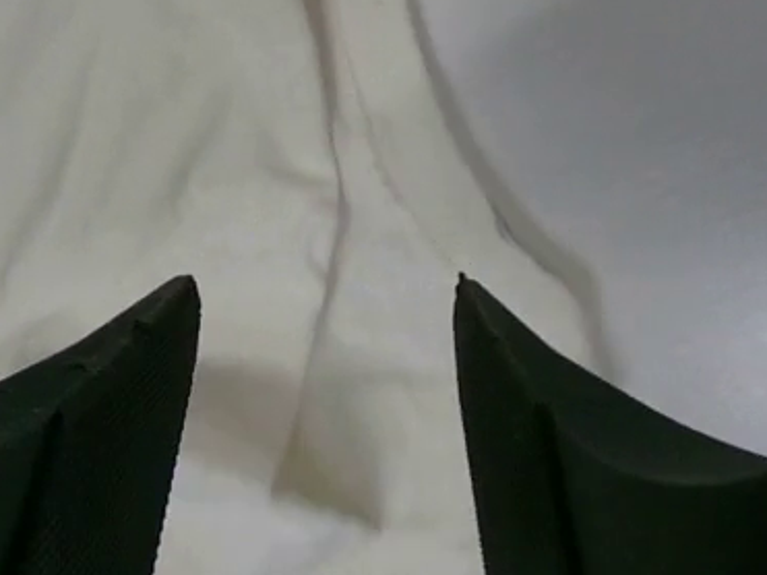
<question>How far must the arm move sideways so the gripper is aligned with the white cloth at (178, 85)? Roughly is fine. Answer in a sentence.</question>
<answer>Relative to the jaws, the side-to-side position of the white cloth at (178, 85) is 5 centimetres to the left.</answer>
<question>The white cloth at (178, 85): how far in front of the fingers, along the direction the hand points? Roughly is fine. Answer in a sentence.</question>
<answer>To be level with the white cloth at (178, 85), the gripper must still advance 10 centimetres.</answer>
